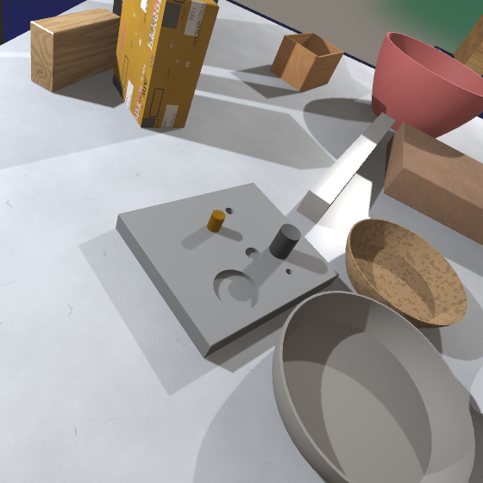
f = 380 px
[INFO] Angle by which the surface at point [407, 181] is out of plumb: 0°
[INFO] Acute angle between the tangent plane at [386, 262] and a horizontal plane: 0°
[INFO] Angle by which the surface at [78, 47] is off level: 90°
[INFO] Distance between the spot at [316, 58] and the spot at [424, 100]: 6 inches
